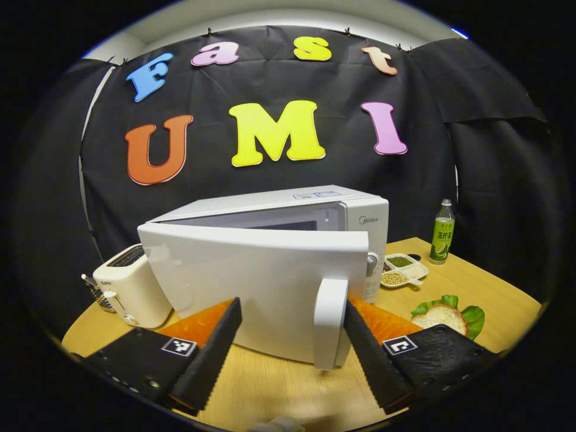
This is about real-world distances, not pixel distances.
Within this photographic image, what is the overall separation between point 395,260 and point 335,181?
37.8cm

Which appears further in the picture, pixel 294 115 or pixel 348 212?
pixel 294 115

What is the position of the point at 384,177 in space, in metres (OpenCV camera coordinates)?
(0.382, -0.176, 0.676)

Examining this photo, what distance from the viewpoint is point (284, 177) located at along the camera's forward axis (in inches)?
26.00

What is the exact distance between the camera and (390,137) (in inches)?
25.66

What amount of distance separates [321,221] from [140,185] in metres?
0.657

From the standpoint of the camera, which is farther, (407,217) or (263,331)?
(407,217)

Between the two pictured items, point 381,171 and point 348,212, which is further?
point 381,171

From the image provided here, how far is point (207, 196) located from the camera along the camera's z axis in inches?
24.35

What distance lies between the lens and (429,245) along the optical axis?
528mm

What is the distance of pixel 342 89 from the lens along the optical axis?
0.617 metres

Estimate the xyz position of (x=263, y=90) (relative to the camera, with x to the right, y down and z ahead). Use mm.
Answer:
(-101, -551, 588)

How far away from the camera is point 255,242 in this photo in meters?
0.145

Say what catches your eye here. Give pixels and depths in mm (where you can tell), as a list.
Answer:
- divided dish [404, 270]: 412 mm
- toaster [131, 288]
- handle [329, 321]: 111 mm
- bottle [442, 231]: 380 mm
- microwave oven [296, 240]: 138 mm

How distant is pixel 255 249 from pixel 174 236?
0.099m

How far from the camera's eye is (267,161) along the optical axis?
643 millimetres

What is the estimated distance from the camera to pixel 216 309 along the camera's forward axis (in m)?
0.116

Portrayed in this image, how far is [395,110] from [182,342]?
38.72 inches
